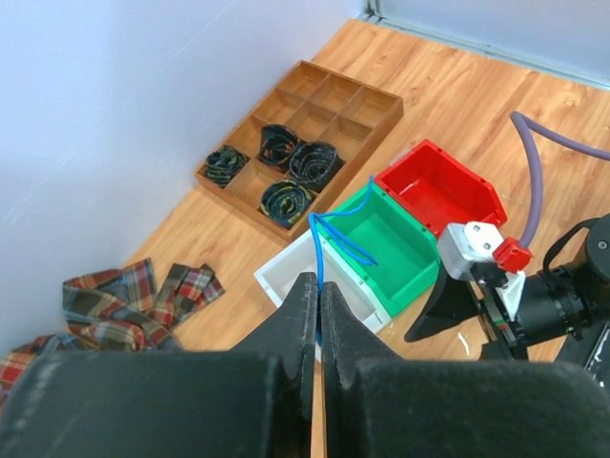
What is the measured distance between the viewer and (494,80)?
0.801 m

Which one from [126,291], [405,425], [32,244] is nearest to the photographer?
[405,425]

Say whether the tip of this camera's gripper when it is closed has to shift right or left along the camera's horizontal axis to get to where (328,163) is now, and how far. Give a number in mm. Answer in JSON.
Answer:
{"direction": "right", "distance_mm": 37}

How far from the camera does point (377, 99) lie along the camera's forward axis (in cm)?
80.7

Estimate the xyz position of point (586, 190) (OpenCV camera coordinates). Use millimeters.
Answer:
(459, -63, 648)

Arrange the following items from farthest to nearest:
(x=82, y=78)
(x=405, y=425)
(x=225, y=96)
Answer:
1. (x=225, y=96)
2. (x=82, y=78)
3. (x=405, y=425)

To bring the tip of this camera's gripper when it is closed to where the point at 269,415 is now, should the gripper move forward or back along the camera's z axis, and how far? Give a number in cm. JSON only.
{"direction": "back", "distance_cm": 11.5}

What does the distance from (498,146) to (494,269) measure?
519mm

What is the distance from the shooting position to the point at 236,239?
774 mm

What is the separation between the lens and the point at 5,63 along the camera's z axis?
1.710 feet

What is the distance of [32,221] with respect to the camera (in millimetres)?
639

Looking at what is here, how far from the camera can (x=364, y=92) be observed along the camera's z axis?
81.8cm

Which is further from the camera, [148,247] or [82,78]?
[148,247]

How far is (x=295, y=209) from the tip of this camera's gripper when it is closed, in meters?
0.575

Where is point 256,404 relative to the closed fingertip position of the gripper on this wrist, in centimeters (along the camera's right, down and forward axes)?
(-0.9, -0.6, -11.6)

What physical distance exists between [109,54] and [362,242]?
1.585ft

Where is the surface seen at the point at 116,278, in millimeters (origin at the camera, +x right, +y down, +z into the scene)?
(-352, 92, 783)

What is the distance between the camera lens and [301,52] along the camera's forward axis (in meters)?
0.917

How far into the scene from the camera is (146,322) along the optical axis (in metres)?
0.704

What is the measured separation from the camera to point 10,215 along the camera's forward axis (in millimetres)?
609

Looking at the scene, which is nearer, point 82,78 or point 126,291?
point 82,78

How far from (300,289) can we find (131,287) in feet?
2.362

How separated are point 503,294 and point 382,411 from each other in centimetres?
31.0

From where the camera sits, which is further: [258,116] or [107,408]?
[258,116]

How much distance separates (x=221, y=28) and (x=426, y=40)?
1.484 ft

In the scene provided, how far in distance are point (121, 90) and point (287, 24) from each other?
0.380 m

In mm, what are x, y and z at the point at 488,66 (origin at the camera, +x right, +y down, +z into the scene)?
(374, -331, 822)
